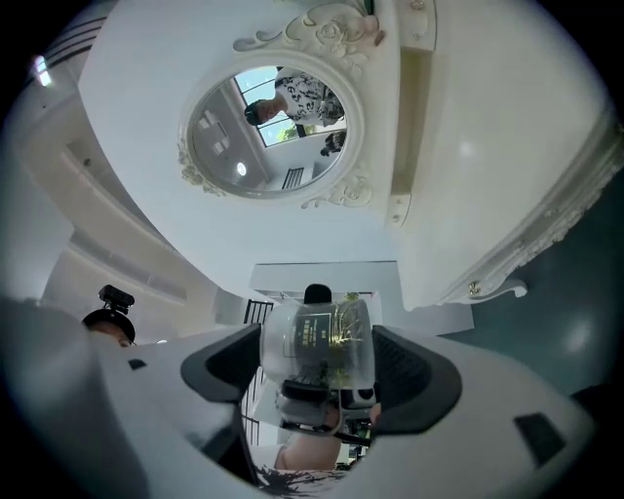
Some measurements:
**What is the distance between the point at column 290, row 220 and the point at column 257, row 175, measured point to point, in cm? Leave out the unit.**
28

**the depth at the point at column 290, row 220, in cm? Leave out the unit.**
77

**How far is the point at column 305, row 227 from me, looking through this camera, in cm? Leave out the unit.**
81

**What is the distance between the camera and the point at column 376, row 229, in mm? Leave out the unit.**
763

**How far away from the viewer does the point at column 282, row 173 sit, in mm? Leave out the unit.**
560

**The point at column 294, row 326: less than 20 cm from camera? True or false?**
true

